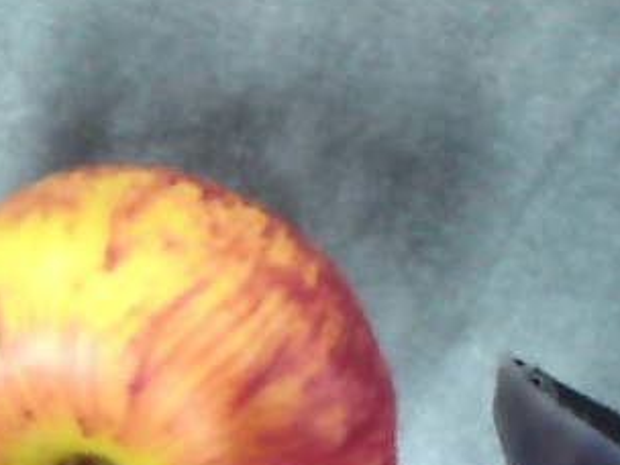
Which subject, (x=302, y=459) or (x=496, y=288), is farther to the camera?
(x=496, y=288)

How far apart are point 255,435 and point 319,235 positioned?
67 mm

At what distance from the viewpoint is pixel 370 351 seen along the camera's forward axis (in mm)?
111

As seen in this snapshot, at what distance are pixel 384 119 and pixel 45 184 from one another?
0.069 metres

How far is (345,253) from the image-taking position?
161mm

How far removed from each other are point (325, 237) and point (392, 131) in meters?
0.022

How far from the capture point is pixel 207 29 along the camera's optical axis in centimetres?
15.6

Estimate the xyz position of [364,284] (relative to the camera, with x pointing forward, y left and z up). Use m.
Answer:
(0.162, -0.009, -0.009)

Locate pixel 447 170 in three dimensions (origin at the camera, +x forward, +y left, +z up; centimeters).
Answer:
(16.1, -2.3, 1.1)

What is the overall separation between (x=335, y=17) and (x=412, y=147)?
0.026m

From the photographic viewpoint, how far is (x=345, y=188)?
160 mm

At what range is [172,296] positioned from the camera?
0.097m

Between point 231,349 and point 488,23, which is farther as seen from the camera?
point 488,23

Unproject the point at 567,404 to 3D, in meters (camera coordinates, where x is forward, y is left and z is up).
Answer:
(0.121, -0.032, -0.022)

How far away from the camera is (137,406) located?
97 mm

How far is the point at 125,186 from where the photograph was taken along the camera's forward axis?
0.105m

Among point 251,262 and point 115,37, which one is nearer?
point 251,262

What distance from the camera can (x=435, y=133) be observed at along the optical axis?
0.160 meters

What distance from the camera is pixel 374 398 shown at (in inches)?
4.24

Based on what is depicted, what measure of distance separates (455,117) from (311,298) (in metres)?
0.067
